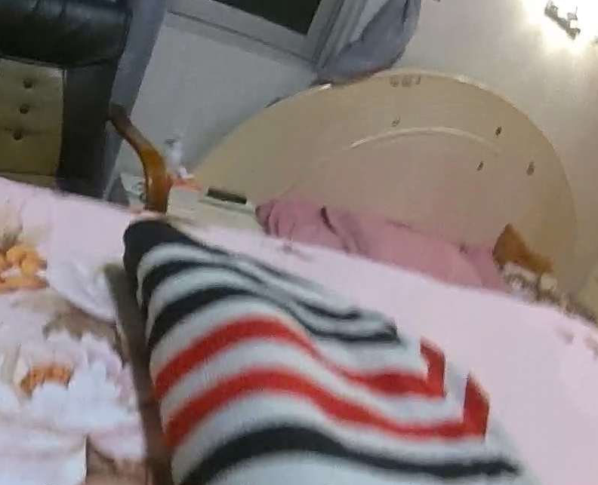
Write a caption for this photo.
A striped piece of fabric lies on a floral bed in a bedroom.
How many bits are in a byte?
Eight bits
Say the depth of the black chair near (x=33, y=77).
1.21m.
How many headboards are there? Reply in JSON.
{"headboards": 1}
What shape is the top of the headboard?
The top of the headboard is a rounded arch.
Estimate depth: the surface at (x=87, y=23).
1.26m.
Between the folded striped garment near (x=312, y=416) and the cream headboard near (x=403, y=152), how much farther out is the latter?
1.77m.
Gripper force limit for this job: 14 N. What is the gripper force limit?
The gripper force limit is 14 N.
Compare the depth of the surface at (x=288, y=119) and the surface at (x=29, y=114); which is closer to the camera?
The surface at (x=29, y=114).
